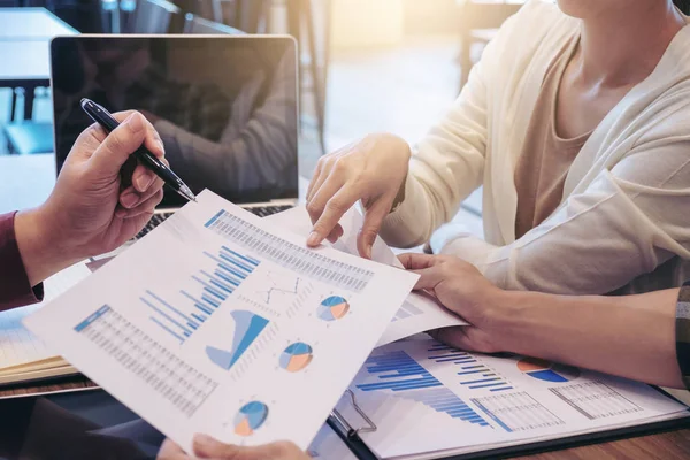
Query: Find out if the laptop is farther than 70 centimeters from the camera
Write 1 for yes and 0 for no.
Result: 1
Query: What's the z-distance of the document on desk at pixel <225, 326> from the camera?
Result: 85.7 centimeters.
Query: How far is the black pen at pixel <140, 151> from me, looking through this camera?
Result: 97.2 centimeters.
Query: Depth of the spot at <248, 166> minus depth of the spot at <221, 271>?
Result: 46.0 centimeters.
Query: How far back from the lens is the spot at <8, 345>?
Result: 96.4 centimeters.
